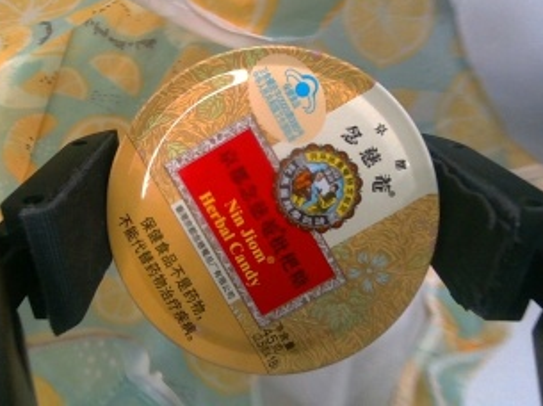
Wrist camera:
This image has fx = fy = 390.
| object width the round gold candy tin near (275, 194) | 0.063 m. |
